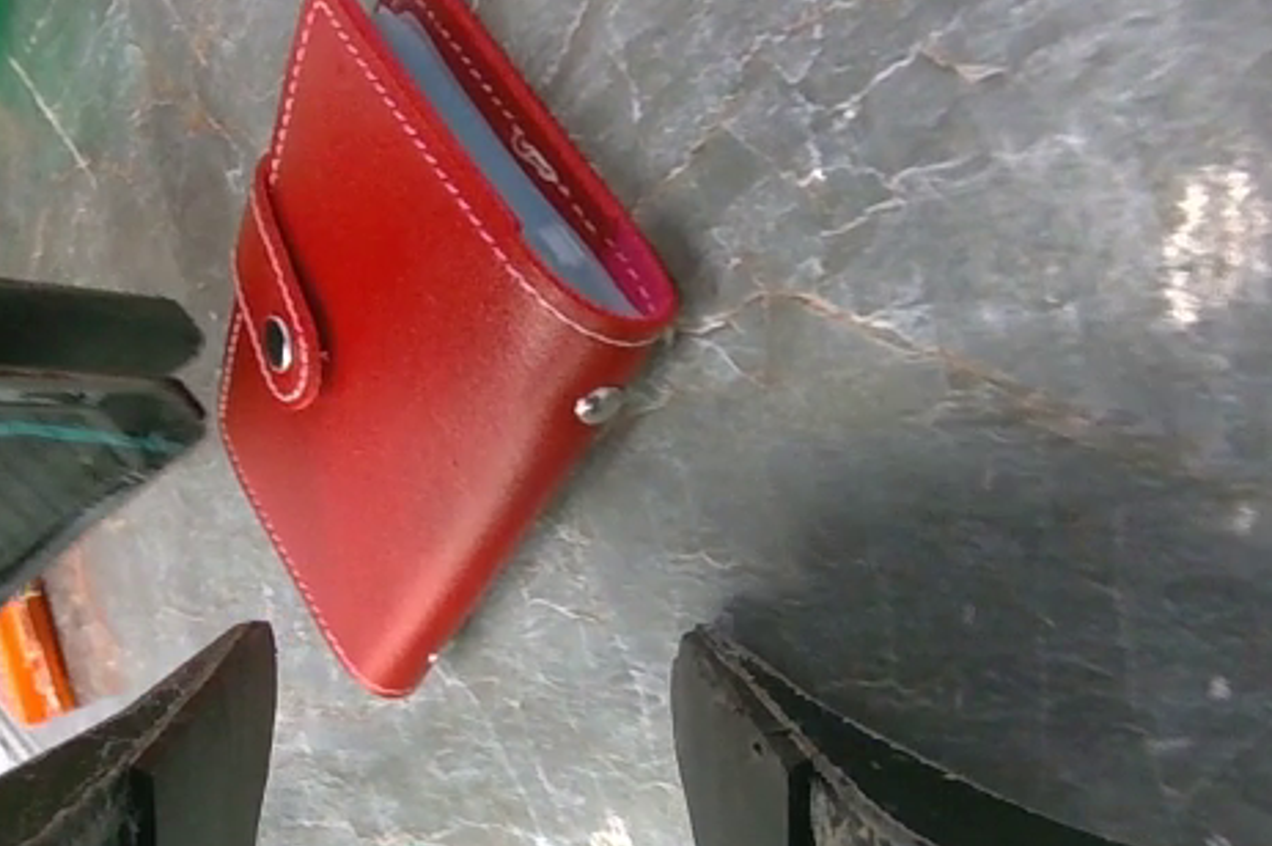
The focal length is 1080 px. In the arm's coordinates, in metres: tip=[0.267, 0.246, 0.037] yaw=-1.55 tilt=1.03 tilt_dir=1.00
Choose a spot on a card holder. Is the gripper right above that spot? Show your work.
Card holder: at (446, 319)
Going straight down, the gripper lands at: (615, 597)
Offset right in the picture ≈ -0.016 m
Offset up in the picture ≈ 0.042 m
Picture right, in the arm's axes = (cos(yaw), sin(yaw)) = (cos(-1.55), sin(-1.55)) = (0.021, -1.000)
Picture up, in the arm's axes = (-sin(yaw), cos(yaw)) = (1.000, 0.021)
Move = offset right · picture right + offset up · picture up = -0.016 · (0.021, -1.000) + 0.042 · (1.000, 0.021) = (0.042, 0.017) m
Target = tip + move = (0.267, 0.246) + (0.042, 0.017) = (0.309, 0.263) m
Distance to move = √(0.042² + 0.017²) = 0.045 m
Lined up (within 0.02 m)? 0.045 ≥ 0.02, so no
